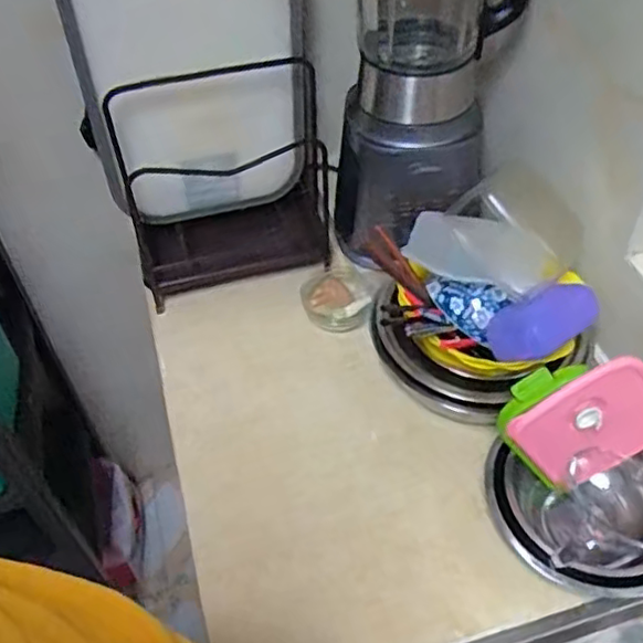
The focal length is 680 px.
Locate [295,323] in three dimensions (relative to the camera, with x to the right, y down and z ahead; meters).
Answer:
(-0.037, 0.003, 0.962)

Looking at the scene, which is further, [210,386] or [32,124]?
[32,124]

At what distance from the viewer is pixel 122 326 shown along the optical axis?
1.384 metres

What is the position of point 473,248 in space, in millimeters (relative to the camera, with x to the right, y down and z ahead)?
(171, -82, 769)

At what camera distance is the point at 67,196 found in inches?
47.13

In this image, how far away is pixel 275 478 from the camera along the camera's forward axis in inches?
31.07

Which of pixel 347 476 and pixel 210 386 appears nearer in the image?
pixel 347 476

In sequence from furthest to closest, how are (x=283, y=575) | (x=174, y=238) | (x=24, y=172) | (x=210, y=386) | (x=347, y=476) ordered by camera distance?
(x=24, y=172) > (x=174, y=238) > (x=210, y=386) > (x=347, y=476) > (x=283, y=575)

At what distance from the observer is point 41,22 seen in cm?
83.5

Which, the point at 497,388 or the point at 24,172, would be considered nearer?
the point at 497,388

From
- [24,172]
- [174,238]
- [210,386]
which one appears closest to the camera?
[210,386]

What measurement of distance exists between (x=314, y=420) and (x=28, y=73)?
626mm

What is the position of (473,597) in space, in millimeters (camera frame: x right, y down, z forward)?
(163, 296, 719)

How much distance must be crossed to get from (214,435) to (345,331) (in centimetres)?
23.2

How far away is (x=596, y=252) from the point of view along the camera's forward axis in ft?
2.592

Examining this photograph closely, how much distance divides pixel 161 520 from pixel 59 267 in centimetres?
59.1

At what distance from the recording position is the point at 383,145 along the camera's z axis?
0.869 m

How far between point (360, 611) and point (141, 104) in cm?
64.5

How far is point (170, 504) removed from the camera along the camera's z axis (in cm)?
150.1

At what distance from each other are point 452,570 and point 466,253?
354mm

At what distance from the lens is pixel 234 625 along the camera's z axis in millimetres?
679

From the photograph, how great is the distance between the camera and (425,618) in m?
0.702

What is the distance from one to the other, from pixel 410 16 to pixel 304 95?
6.38 inches
